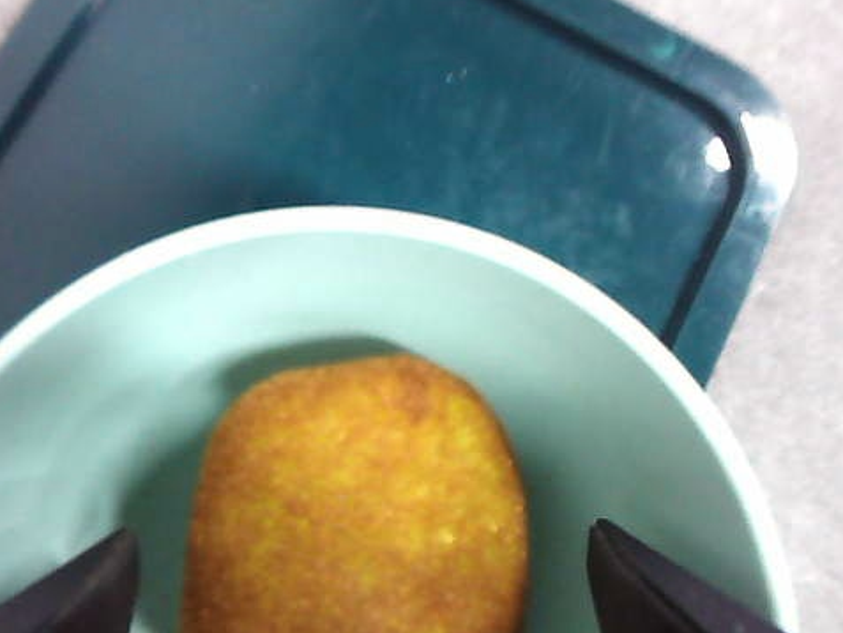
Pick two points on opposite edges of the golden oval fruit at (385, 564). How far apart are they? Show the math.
Actual size ≈ 5.4 cm
Opposite edges: (186, 564), (527, 564)
Apparent size = 527 - 186 = 341 px
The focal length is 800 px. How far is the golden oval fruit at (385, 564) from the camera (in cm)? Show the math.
Distance = focal length × actual size / apparent size = 800 × 5.4 / 341 = 12.7 cm
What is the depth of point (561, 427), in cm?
13.1
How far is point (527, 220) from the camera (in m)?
0.175
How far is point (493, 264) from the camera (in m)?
0.113
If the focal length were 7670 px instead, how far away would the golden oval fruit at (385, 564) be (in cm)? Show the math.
Distance = focal length × actual size / apparent size = 7670 × 5.4 / 341 = 121.5 cm
